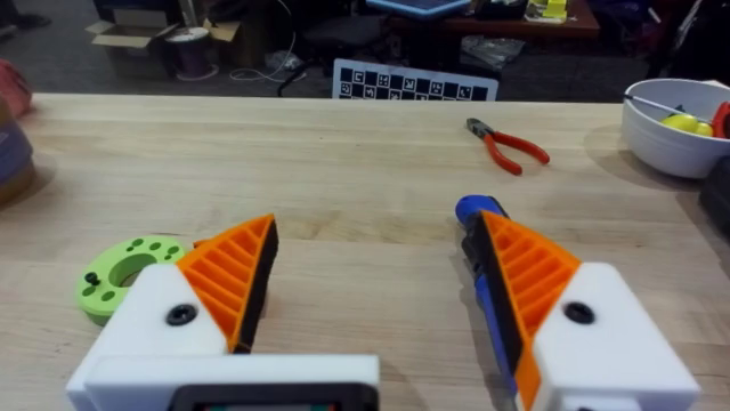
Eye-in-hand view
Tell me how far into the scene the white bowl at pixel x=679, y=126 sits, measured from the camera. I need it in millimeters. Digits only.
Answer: 448
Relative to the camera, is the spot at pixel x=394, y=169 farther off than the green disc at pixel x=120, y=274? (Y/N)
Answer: Y
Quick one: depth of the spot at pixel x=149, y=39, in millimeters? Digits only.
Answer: 3061
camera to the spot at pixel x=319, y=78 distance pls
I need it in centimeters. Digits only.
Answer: 311.0
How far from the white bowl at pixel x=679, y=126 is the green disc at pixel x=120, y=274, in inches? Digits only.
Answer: 22.7
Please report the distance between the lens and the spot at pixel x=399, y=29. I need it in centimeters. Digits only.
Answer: 146.0
